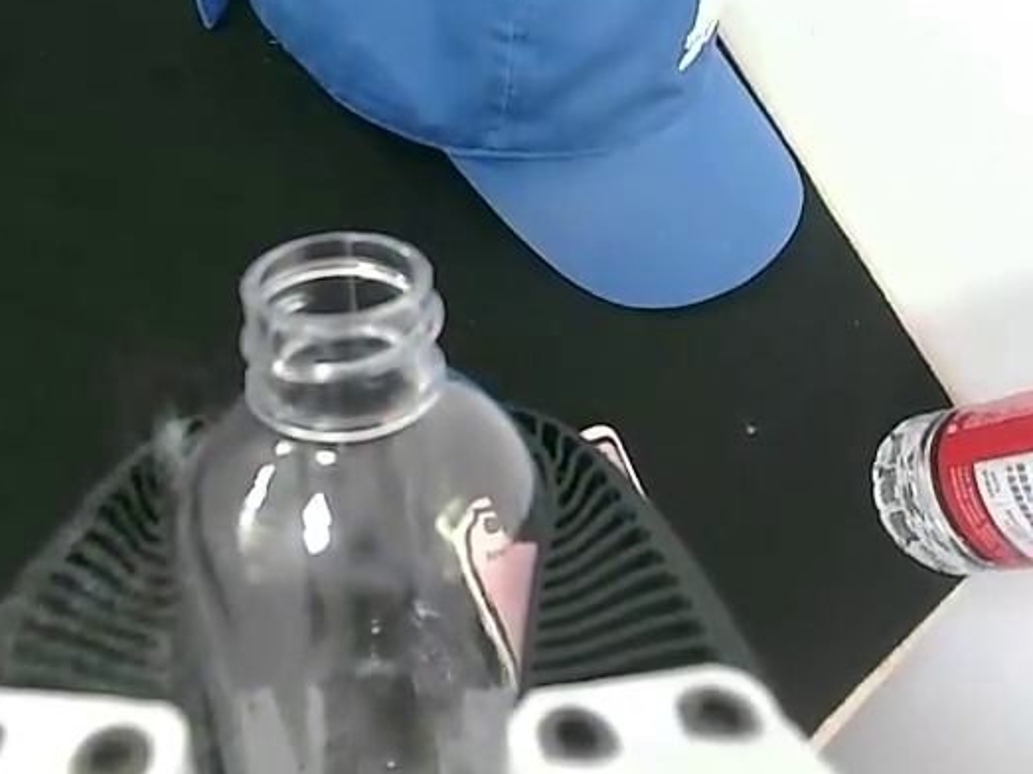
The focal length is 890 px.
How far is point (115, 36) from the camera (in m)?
0.30
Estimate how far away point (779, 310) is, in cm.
35.9
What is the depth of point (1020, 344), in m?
0.37
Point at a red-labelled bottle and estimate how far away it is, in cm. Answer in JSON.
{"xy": [978, 484], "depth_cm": 30.3}
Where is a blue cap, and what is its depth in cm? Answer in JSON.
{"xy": [514, 28], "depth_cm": 27.6}
